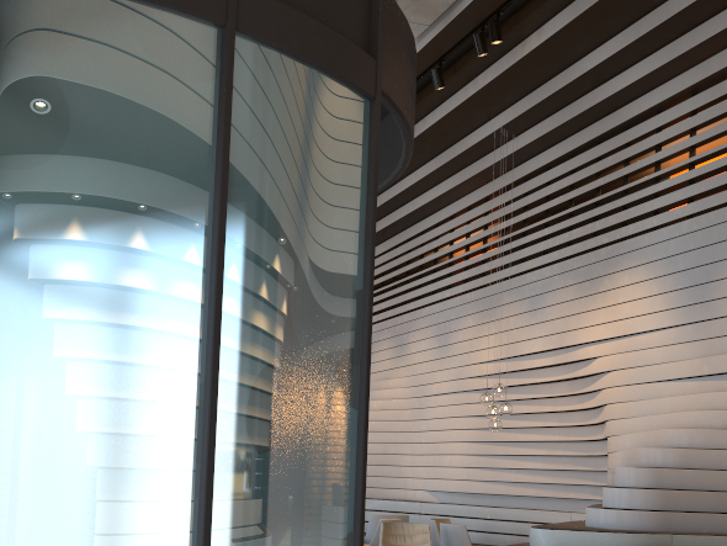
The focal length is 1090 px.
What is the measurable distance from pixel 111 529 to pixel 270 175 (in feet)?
3.26

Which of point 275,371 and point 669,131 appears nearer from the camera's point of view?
point 275,371

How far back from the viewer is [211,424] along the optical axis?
2613 millimetres

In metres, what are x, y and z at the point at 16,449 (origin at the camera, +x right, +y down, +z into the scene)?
(-0.77, 0.39, 2.37)

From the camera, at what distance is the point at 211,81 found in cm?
277

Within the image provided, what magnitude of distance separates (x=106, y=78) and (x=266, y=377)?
2.69ft

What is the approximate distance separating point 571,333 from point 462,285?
3238 mm

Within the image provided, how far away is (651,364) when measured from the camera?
11.1 meters

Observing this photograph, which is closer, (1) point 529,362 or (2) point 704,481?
(2) point 704,481

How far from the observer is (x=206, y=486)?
2582 mm

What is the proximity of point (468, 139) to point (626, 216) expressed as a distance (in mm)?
3151

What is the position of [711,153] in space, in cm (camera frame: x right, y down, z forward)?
(337, -114, 1070)

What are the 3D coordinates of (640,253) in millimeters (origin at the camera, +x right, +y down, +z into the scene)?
(2923, -200, 11573)

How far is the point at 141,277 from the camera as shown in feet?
8.46

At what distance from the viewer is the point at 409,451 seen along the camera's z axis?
16.8 m

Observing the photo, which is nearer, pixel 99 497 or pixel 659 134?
pixel 99 497

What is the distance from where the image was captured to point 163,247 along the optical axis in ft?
8.60

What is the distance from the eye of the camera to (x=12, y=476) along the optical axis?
7.74 feet

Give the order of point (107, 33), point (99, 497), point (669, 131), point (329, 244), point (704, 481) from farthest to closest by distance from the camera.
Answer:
1. point (669, 131)
2. point (704, 481)
3. point (329, 244)
4. point (107, 33)
5. point (99, 497)

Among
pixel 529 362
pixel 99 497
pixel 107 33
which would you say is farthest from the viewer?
pixel 529 362

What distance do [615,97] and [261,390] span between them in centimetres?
985

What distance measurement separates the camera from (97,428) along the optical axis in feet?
8.09

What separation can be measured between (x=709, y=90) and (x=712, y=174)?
0.83m
